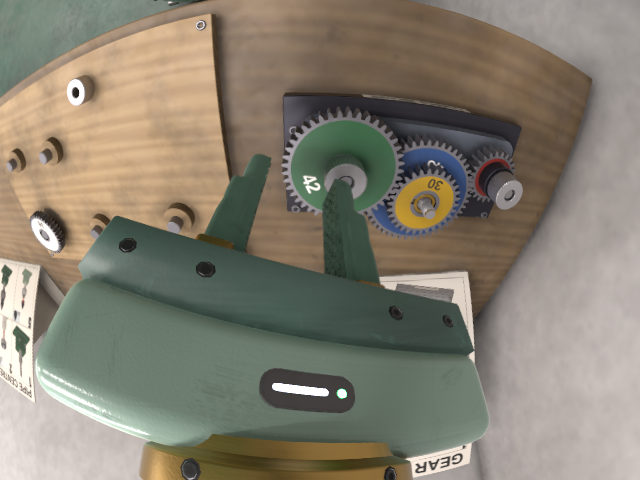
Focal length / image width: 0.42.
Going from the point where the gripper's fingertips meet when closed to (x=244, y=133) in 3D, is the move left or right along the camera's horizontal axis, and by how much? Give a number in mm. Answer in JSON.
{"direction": "left", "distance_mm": 56}

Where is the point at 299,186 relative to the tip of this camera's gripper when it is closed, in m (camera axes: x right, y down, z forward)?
(-0.003, -0.006, 0.044)

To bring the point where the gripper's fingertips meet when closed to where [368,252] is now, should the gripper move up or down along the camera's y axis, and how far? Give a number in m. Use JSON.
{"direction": "down", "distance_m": 0.038}

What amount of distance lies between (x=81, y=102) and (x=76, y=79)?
0.95 inches

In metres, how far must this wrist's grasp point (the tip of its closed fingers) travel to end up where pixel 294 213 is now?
0.138

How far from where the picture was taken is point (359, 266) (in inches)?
3.85

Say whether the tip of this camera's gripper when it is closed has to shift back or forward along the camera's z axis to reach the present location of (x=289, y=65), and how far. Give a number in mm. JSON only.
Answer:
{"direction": "forward", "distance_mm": 37}

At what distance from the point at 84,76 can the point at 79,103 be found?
27mm

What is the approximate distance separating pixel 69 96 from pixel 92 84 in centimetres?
2.7

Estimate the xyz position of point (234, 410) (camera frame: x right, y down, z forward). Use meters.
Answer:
(-0.014, 0.029, 0.037)

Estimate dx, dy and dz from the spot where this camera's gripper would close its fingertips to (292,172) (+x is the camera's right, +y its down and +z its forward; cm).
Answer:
(-0.7, -1.5, 3.6)

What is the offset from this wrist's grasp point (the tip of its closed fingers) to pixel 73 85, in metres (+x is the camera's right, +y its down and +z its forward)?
(-0.216, -0.111, -0.006)

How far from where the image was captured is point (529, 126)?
0.681 ft

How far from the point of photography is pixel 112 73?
0.518ft

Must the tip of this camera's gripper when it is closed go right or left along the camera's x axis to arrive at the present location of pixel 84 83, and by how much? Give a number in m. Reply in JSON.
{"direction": "left", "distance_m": 0.203}

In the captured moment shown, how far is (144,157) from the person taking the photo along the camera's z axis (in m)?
0.219

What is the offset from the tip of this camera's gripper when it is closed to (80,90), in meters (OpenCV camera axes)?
(-0.208, -0.105, -0.001)

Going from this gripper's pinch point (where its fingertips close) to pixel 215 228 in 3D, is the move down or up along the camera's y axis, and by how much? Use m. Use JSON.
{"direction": "down", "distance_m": 0.029}

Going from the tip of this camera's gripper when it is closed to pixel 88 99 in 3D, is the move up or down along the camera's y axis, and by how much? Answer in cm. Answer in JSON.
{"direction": "up", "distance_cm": 10.2}

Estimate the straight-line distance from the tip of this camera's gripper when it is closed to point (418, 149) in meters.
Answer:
0.100
